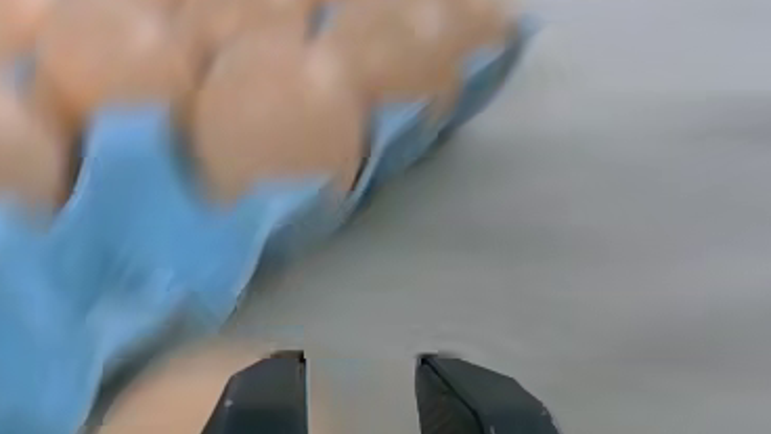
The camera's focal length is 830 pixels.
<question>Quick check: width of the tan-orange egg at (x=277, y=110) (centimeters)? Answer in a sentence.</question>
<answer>For the tan-orange egg at (x=277, y=110), the width is 4cm.</answer>
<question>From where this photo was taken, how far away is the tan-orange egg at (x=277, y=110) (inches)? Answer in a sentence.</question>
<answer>The distance between the lens and the tan-orange egg at (x=277, y=110) is 7in.</answer>
